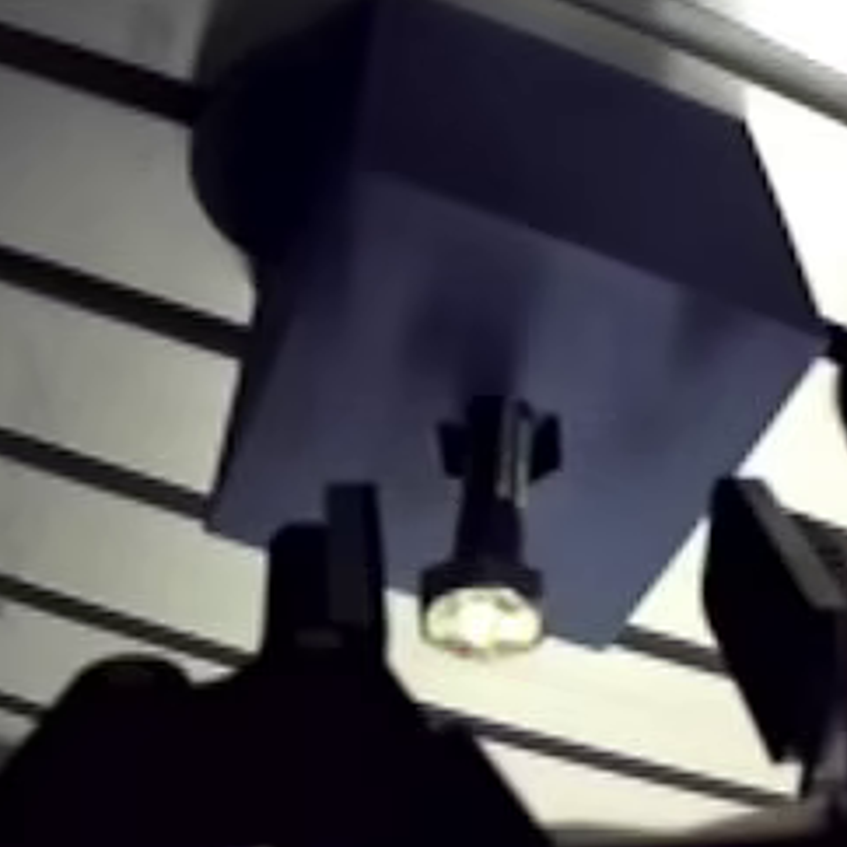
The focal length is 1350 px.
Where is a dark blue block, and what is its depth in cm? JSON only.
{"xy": [502, 218], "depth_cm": 18.1}
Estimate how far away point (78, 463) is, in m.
0.32
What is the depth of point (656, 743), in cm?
35.7
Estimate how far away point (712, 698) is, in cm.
34.4
